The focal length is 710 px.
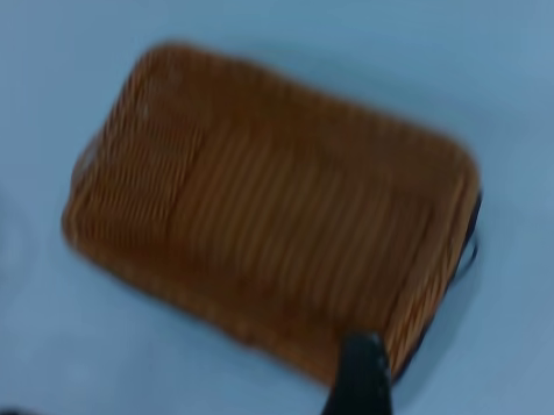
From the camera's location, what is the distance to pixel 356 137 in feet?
1.979

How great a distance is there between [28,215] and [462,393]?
1.529ft

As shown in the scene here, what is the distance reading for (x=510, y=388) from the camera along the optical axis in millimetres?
573

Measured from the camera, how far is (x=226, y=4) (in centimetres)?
77.6

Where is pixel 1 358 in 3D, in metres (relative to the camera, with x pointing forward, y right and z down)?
(0.703, -0.267, 0.147)

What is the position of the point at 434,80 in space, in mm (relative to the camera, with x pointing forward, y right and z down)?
(682, 153, -123)

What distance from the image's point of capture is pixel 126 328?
0.679m

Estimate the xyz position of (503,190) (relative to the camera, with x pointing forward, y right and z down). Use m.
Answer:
(0.629, 0.202, -0.016)

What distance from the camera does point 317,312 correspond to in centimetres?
59.9

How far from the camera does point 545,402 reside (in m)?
0.563

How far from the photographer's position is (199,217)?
65.5 centimetres

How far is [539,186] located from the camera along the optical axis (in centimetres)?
62.2

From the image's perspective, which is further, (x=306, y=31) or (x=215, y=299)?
(x=306, y=31)

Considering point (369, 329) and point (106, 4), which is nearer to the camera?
point (369, 329)

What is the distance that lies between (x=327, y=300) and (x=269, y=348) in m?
0.108

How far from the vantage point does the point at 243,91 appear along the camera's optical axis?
630 millimetres

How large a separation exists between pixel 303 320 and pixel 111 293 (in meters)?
0.216

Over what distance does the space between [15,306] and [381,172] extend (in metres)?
0.387

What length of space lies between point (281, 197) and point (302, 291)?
90 millimetres

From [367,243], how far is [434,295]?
13.9cm
